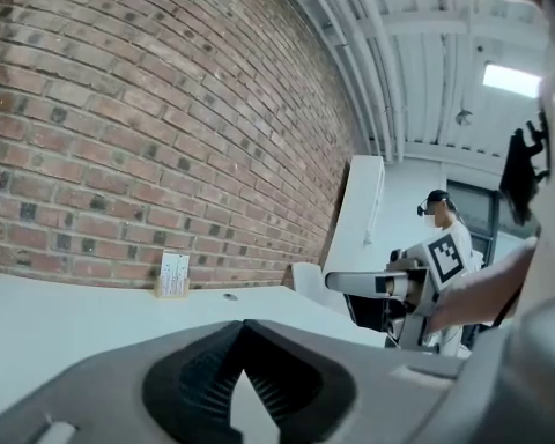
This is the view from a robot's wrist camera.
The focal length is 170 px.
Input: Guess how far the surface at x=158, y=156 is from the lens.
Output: 40.3 cm
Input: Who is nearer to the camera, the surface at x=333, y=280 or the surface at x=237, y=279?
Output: the surface at x=333, y=280
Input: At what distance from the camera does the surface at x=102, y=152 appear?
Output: 28.2 cm
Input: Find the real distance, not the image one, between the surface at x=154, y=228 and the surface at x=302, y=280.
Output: 93.9 cm
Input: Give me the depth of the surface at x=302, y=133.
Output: 94.3 cm
